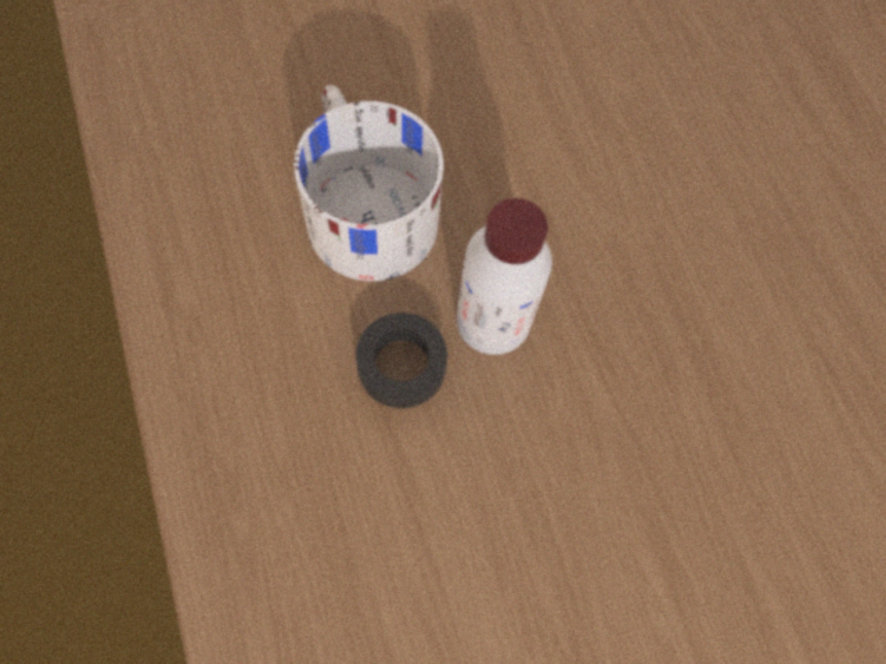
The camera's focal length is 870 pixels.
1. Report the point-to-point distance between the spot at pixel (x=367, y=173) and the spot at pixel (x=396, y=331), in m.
0.12
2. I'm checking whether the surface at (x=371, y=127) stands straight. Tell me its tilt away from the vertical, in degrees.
0
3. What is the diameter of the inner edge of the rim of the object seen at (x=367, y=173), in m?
0.08
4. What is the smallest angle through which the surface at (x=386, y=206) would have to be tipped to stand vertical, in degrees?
90
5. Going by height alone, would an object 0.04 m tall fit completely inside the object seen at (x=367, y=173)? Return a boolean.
true
